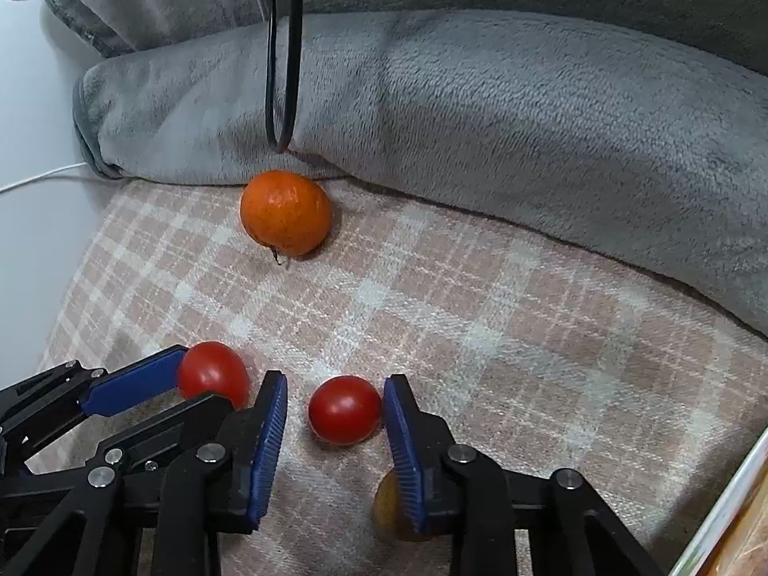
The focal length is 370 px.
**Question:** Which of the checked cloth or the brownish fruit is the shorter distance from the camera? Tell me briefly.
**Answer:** The brownish fruit, by the look of it.

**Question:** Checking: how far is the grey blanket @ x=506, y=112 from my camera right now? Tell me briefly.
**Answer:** Roughly 9.1 cm from the viewpoint.

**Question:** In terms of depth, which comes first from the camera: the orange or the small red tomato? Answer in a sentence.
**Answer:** The small red tomato is in front.

